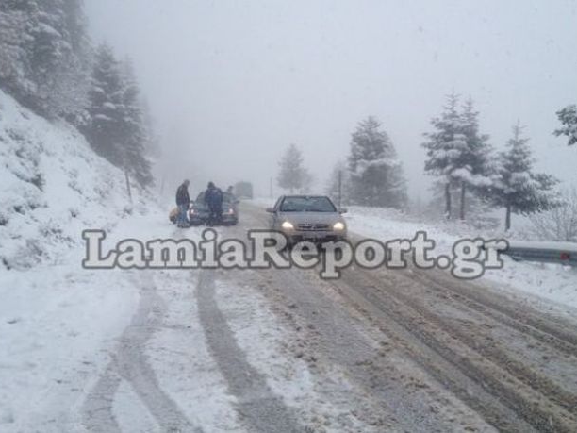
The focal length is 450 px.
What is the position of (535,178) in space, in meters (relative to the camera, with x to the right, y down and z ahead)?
(17.45, -2.67, 31.64)

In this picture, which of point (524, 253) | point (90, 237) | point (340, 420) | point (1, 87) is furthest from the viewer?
point (1, 87)

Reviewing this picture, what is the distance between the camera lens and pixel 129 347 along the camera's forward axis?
5.86 metres

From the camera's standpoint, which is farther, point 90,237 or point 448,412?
point 90,237

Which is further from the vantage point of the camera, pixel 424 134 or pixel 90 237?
pixel 424 134

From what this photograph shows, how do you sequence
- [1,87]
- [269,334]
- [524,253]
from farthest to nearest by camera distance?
1. [1,87]
2. [524,253]
3. [269,334]

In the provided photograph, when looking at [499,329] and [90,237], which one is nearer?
[499,329]

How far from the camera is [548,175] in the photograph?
1250 inches

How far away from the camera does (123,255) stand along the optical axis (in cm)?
1210

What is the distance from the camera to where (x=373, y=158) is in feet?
130

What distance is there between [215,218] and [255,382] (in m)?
15.3

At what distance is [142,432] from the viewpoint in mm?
3913

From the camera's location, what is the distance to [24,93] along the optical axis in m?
29.0

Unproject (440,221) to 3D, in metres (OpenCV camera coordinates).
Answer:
(9.55, 0.29, 28.22)

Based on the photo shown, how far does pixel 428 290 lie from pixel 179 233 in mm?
10877

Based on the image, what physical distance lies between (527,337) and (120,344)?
549cm

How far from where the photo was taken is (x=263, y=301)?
789 centimetres

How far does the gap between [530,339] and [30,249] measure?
9.87 meters

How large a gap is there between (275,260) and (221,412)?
7.30 meters

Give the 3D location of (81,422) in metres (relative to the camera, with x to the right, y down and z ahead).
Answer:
(-1.82, 1.81, 4.07)

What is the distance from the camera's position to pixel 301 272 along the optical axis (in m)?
10.2

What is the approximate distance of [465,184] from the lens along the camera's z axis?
33588 millimetres

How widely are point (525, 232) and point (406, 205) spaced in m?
15.9
